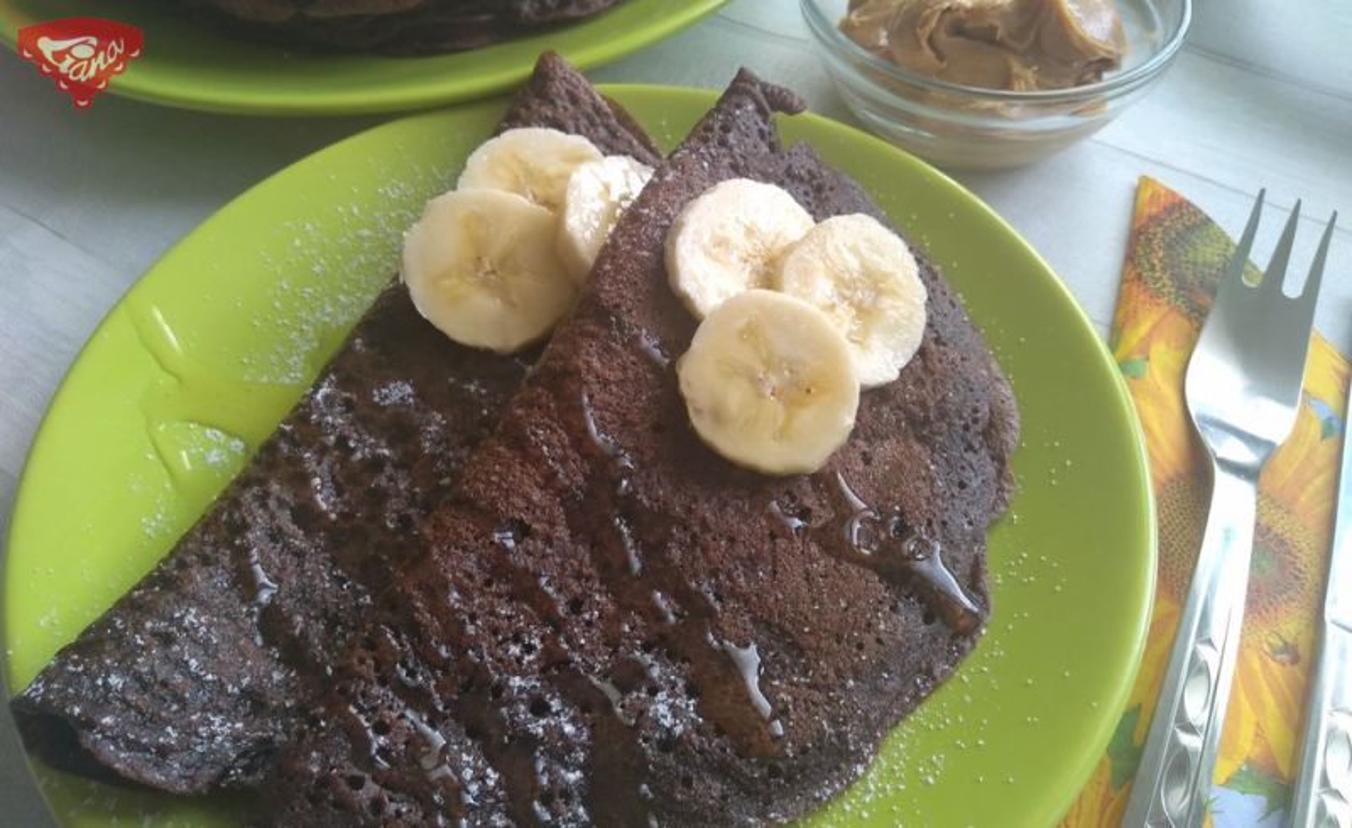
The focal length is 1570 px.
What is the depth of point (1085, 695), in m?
0.281
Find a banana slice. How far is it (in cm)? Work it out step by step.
Pixel: (769, 382)
Edge pixels: (717, 308), (825, 460)
Apparent size = √((825 − 717)² + (460 − 308)²) = 186 px
True size ≈ 3.3 cm
Depth = focal length × true size / apparent size = 1570 × 3.3 / 186 = 27.9 cm
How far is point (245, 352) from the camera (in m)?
0.321
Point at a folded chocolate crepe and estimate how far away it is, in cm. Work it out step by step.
Pixel: (294, 541)
Edge pixels: (112, 774), (619, 110)
Apparent size = √((619 − 112)² + (774 − 110)²) = 835 px
True size ≈ 15.1 cm
Depth = focal length × true size / apparent size = 1570 × 15.1 / 835 = 28.4 cm
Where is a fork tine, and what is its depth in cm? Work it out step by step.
Pixel: (1242, 245)
Edge pixels: (1222, 289), (1264, 188)
Apparent size = √((1264 − 1222)² + (289 − 188)²) = 109 px
True size ≈ 2.5 cm
Depth = focal length × true size / apparent size = 1570 × 2.5 / 109 = 36.0 cm
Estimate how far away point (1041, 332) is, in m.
0.330
